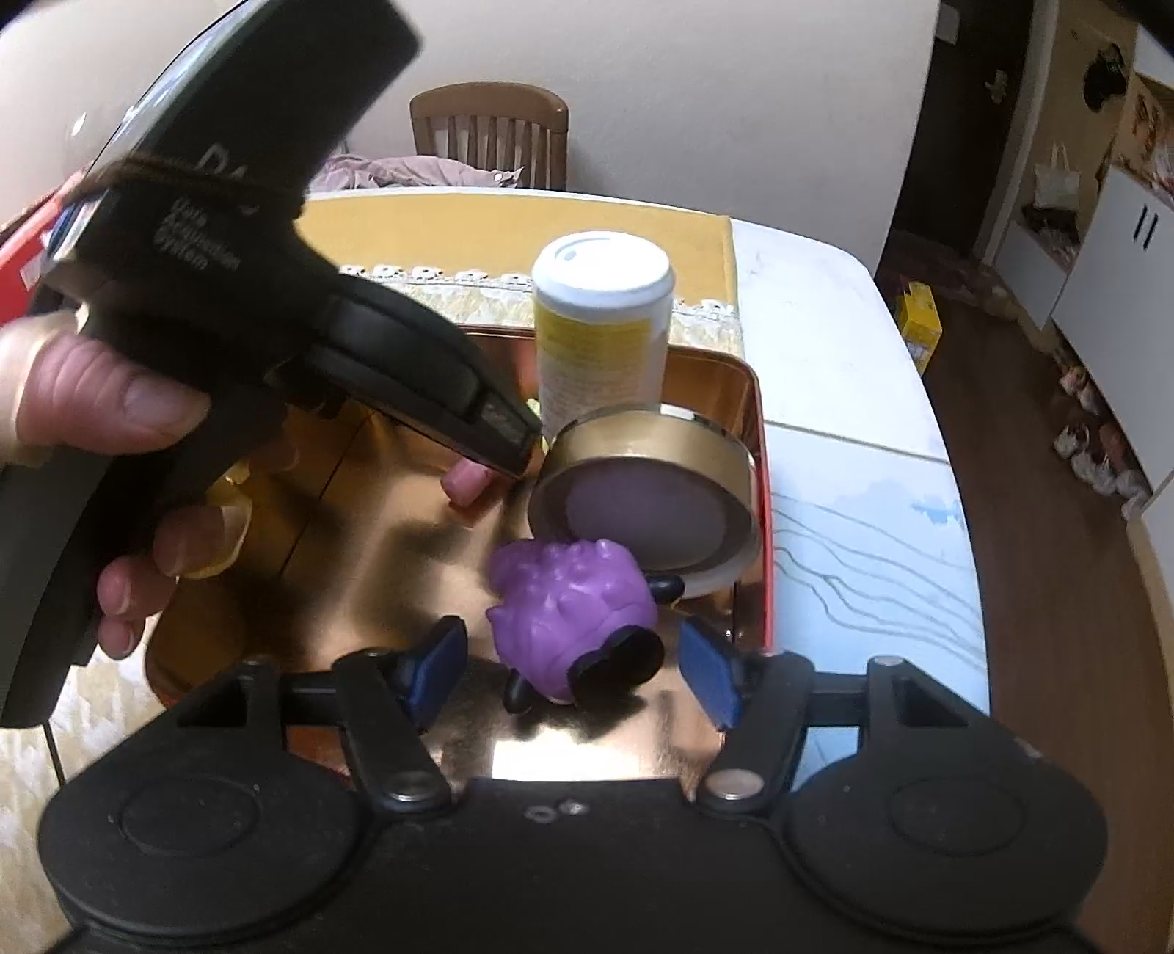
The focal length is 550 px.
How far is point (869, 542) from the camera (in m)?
0.235
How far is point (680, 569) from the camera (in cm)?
18.1
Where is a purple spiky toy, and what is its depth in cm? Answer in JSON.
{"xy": [572, 621], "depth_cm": 15.6}
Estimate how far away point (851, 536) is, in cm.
23.7
